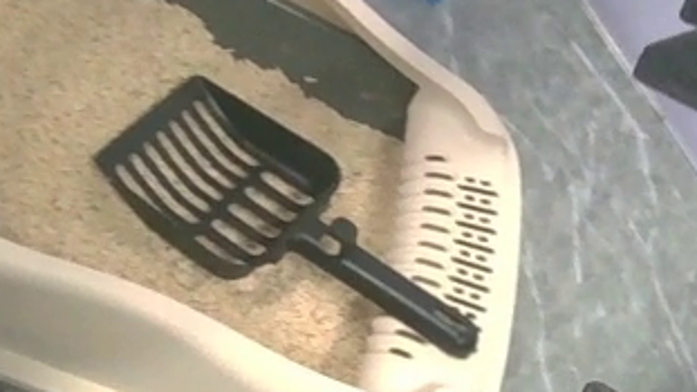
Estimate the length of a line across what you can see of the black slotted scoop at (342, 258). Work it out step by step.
Real size ≈ 23.1 cm
Edges: (130, 126), (476, 342)
Size in pixels = √((476 - 130)² + (342 - 126)²) = 408 px
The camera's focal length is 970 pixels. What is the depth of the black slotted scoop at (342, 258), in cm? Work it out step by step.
Depth = focal length · real size / size in pixels = 970 · 23.1 / 408 = 54.9 cm
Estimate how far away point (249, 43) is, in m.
0.61
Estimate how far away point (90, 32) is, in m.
0.57
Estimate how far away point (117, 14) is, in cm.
58.1
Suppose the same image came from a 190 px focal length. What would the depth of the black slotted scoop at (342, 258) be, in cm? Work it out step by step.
Depth = focal length · real size / size in pixels = 190 · 23.1 / 408 = 10.8 cm
